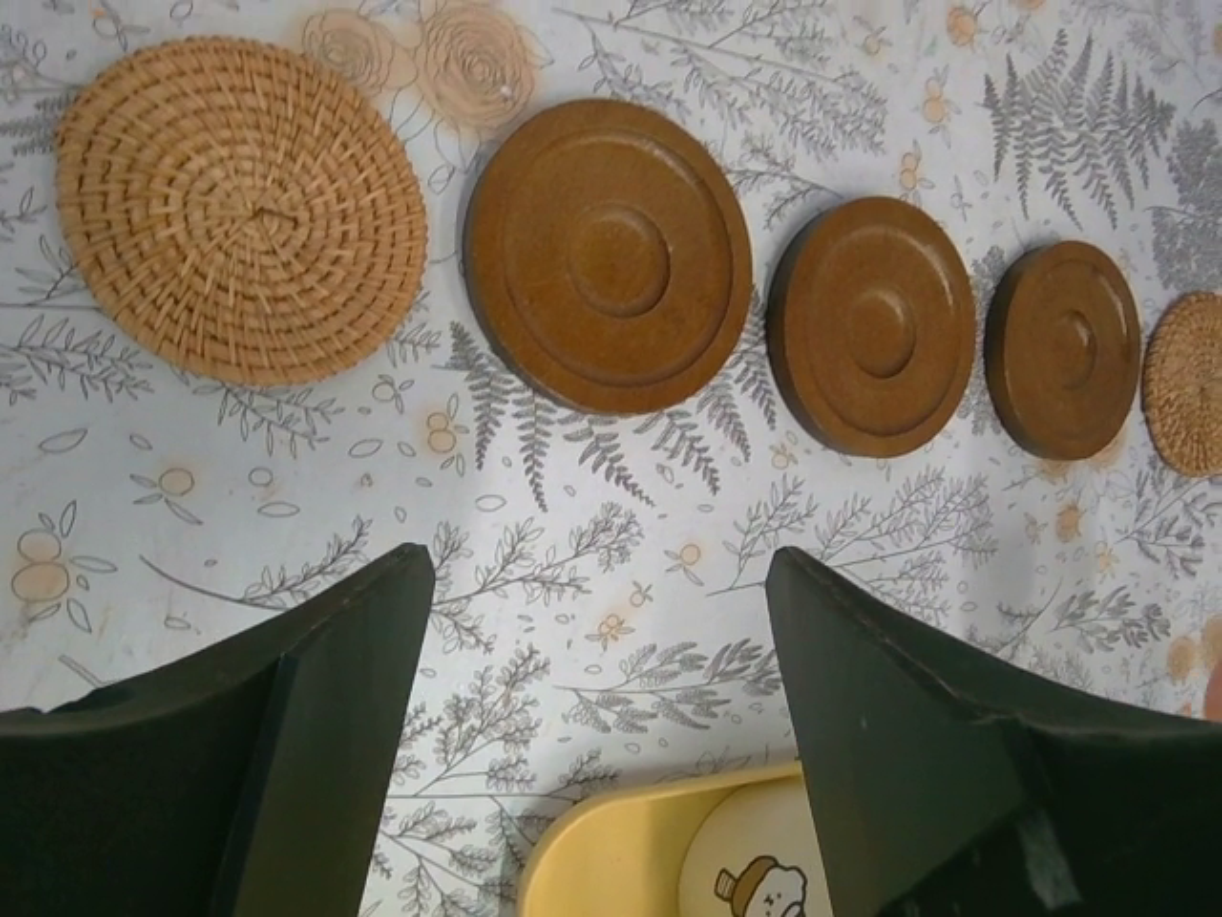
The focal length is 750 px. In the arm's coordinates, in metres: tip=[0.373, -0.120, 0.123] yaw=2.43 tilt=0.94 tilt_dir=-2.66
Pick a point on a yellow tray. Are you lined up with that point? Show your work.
Yellow tray: pixel (608, 860)
Going straight down, the gripper lands at: (453, 517)
Gap right in the image ≈ 0.058 m
Gap up in the image ≈ -0.133 m
Image right, in the arm's axes = (cos(yaw), sin(yaw)) = (cos(2.43), sin(2.43)) = (-0.757, 0.653)
Image up, in the arm's axes = (-sin(yaw), cos(yaw)) = (-0.653, -0.757)
Move = gap right * image right + gap up * image up = 0.058 * (-0.757, 0.653) + (-0.133) * (-0.653, -0.757) = (0.043, 0.139) m
New position = tip + move = (0.373, -0.120) + (0.043, 0.139) = (0.416, 0.019) m
Length of the move = sqrt(0.043^2 + 0.139^2) = 0.145 m
Lined up (within 0.02 m)? 0.145 >= 0.02, so no
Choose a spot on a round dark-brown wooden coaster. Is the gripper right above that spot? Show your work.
Round dark-brown wooden coaster: pixel (1062, 333)
Going straight down, the gripper lands at: (453, 517)
Gap right in the image ≈ 0.305 m
Gap up in the image ≈ 0.081 m
Image right, in the arm's axes = (cos(yaw), sin(yaw)) = (cos(2.43), sin(2.43)) = (-0.757, 0.653)
Image up, in the arm's axes = (-sin(yaw), cos(yaw)) = (-0.653, -0.757)
Move = gap right * image right + gap up * image up = 0.305 * (-0.757, 0.653) + 0.081 * (-0.653, -0.757) = (-0.284, 0.138) m
New position = tip + move = (0.373, -0.120) + (-0.284, 0.138) = (0.089, 0.018) m
Length of the move = sqrt((-0.284)^2 + 0.138^2) = 0.316 m
Lined up (within 0.02 m)? 0.316 >= 0.02, so no
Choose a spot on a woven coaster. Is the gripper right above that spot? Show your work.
Woven coaster: pixel (243, 209)
Going straight down, the gripper lands at: (453, 517)
Gap right in the image ≈ -0.062 m
Gap up in the image ≈ 0.092 m
Image right, in the arm's axes = (cos(yaw), sin(yaw)) = (cos(2.43), sin(2.43)) = (-0.757, 0.653)
Image up, in the arm's axes = (-sin(yaw), cos(yaw)) = (-0.653, -0.757)
Move = gap right * image right + gap up * image up = -0.062 * (-0.757, 0.653) + 0.092 * (-0.653, -0.757) = (-0.013, -0.110) m
New position = tip + move = (0.373, -0.120) + (-0.013, -0.110) = (0.360, -0.230) m
Length of the move = sqrt((-0.013)^2 + (-0.110)^2) = 0.111 m
Lined up (within 0.02 m)? 0.111 >= 0.02, so no
